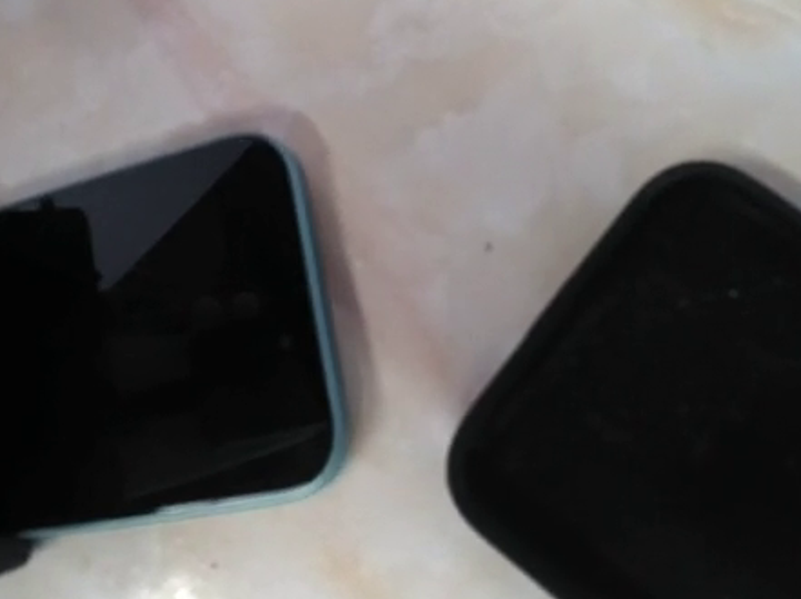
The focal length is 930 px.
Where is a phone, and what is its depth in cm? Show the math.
Location: (93, 354)
Opposite edges: (27, 200), (76, 529)
Apparent size = sqrt((76 - 27)^2 + (529 - 200)^2) = 333 px
Real size ≈ 6.9 cm
Distance = focal length * real size / apparent size = 930 * 6.9 / 333 = 19.3 cm
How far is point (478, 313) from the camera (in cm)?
16.8
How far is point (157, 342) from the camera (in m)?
0.18
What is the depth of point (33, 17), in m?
0.21
